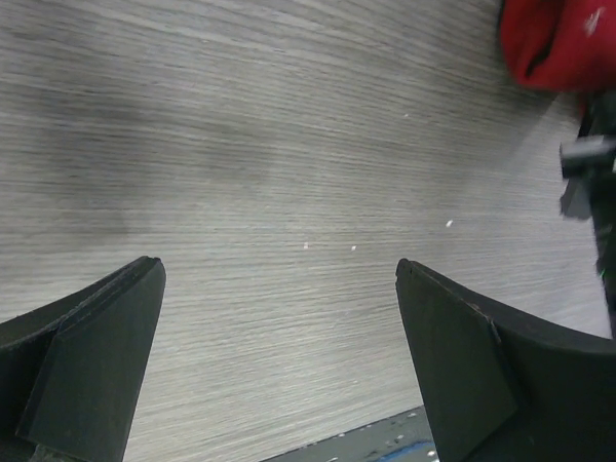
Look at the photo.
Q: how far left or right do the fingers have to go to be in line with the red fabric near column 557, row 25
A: Should be 5.2 inches to the right.
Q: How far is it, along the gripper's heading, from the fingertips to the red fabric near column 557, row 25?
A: 4.3 inches in the pointing direction.
